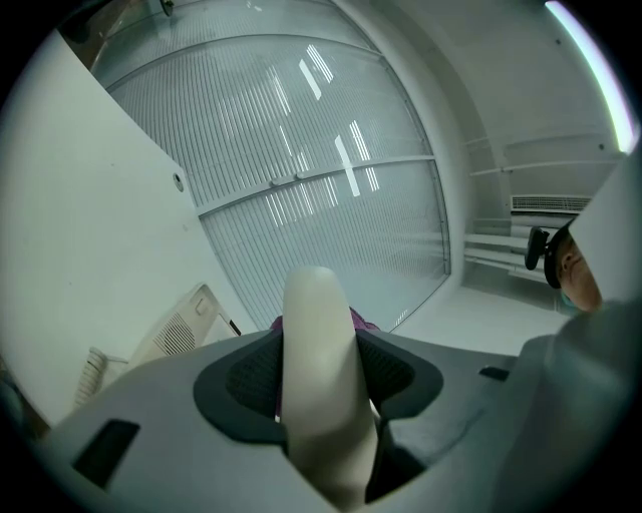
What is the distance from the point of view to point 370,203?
0.778 m

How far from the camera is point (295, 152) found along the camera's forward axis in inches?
23.16

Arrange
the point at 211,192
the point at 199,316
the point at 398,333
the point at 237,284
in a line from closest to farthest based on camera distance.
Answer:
1. the point at 199,316
2. the point at 211,192
3. the point at 237,284
4. the point at 398,333

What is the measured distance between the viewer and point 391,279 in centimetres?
90.1

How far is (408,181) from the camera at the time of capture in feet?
2.888

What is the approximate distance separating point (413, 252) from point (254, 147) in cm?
111.0

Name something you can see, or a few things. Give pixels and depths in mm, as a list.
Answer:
- handset (319, 381): 67 mm

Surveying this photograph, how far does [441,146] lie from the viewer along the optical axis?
985 mm

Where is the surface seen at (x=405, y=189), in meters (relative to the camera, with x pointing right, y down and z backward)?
(0.548, -0.426, -0.875)

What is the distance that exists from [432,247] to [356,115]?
3.568 feet

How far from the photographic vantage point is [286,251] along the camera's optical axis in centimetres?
64.5

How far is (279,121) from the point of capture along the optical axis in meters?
0.539

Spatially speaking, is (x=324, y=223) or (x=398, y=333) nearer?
(x=324, y=223)

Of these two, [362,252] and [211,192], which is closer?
[211,192]

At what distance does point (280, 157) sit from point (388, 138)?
0.717 meters

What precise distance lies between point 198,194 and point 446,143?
1.974 meters

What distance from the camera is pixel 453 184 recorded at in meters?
1.083

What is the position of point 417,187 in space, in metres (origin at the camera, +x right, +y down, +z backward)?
(0.682, -0.478, -0.923)
